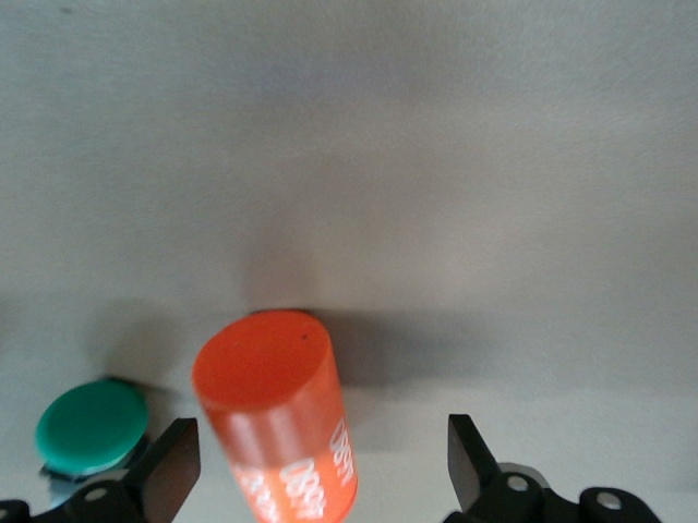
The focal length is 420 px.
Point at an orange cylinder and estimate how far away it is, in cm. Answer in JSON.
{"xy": [274, 425], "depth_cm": 12.8}
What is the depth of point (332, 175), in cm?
12.6
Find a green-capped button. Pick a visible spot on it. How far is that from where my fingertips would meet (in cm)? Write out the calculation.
Where the fingertips would meet: pixel (325, 426), depth ~ 16.4 cm
Green-capped button: pixel (91, 425), depth ~ 17.0 cm
Forward = object depth - fingertip depth = 17.0 - 16.4 = 0.6 cm
Right of the fingertips ~ -9.6 cm
Down from the fingertips ~ 0.3 cm
Distance = sqrt(forward**2 + right**2 + down**2) = sqrt(0.6**2 + (-9.6)**2 + 0.3**2) = 9.6 cm
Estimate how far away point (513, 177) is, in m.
0.122
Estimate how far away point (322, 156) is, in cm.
12.2
